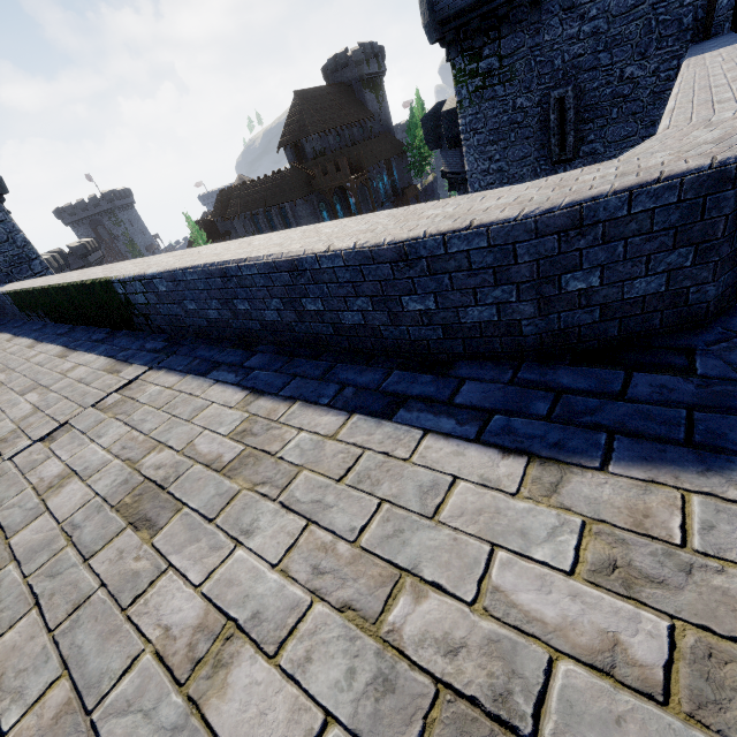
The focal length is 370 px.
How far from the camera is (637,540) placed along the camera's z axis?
4.95 ft

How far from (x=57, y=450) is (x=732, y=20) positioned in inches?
764

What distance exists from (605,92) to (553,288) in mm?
15596

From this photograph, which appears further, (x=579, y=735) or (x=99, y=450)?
(x=99, y=450)

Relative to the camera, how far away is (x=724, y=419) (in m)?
1.80

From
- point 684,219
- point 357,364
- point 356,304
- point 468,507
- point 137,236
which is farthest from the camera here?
point 137,236

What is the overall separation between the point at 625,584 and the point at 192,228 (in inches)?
2503

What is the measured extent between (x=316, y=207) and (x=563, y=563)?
50.4 metres

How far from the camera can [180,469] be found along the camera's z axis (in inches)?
111

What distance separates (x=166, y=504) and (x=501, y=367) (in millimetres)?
2549

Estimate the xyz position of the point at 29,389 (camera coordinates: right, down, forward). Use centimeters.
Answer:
(-526, 33, 571)

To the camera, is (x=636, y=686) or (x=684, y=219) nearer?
(x=636, y=686)

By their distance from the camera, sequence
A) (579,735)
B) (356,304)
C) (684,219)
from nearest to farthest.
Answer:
(579,735) → (684,219) → (356,304)

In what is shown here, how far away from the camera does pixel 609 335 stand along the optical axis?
8.15 ft

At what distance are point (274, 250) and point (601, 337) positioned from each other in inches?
111

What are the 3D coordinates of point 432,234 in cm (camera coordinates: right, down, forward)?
(42, -88, 243)

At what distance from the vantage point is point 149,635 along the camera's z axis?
1.79 meters

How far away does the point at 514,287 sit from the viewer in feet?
7.86

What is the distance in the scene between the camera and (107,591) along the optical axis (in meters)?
2.08

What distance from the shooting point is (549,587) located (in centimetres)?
145

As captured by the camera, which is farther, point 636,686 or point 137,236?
point 137,236

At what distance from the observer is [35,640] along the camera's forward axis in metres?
1.95

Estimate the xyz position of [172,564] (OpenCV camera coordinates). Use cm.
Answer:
(-112, 112, 211)
